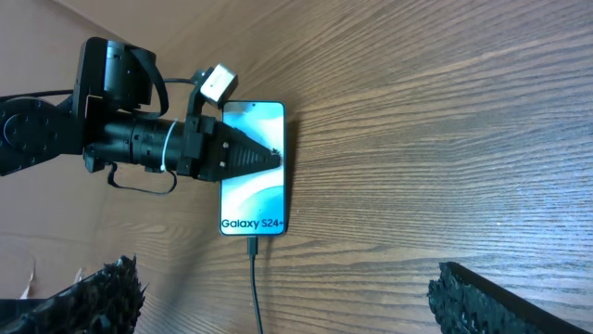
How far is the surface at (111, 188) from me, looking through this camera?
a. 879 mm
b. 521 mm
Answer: a.
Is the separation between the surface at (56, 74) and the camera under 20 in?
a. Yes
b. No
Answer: b.
